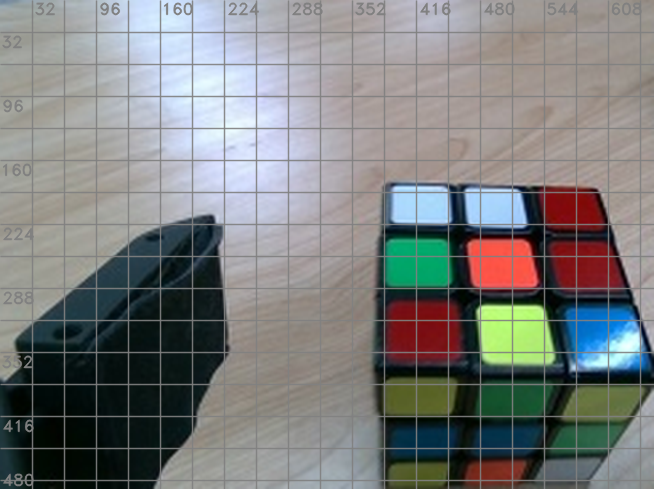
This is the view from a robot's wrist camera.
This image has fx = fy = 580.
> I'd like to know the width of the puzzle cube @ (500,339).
55 mm.
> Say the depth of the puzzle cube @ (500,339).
116 mm.
